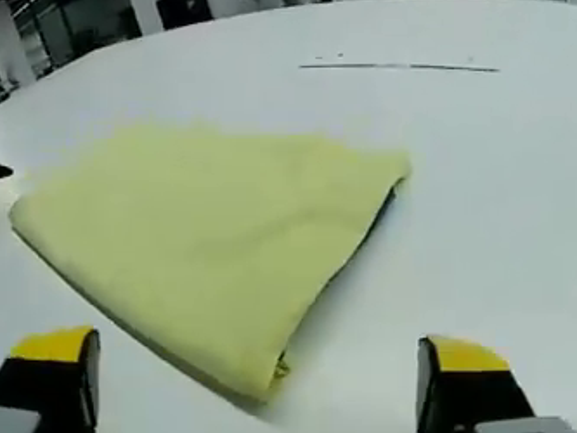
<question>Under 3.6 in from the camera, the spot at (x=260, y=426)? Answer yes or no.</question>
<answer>no</answer>
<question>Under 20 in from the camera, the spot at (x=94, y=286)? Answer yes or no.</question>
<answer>yes</answer>
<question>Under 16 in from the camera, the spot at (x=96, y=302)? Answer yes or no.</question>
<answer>yes</answer>
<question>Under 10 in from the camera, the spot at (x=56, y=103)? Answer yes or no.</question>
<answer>no</answer>
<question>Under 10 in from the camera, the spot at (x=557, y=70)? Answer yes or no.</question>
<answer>no</answer>
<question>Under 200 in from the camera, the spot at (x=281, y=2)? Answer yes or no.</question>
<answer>yes</answer>
